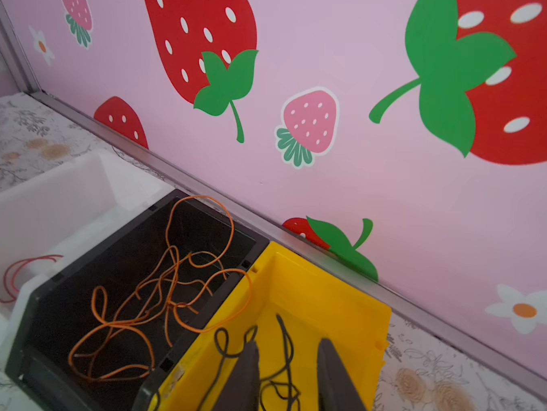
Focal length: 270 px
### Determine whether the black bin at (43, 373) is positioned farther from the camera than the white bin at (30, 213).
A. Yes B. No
B

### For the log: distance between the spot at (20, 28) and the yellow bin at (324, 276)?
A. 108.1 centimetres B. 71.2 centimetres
B

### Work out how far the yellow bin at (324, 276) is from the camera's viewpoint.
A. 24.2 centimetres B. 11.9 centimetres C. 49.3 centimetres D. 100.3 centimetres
A

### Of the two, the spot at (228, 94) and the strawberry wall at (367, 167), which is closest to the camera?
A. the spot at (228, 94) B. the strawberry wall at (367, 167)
B

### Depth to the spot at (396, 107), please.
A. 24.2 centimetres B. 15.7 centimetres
A

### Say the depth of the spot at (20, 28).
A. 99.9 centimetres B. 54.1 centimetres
B

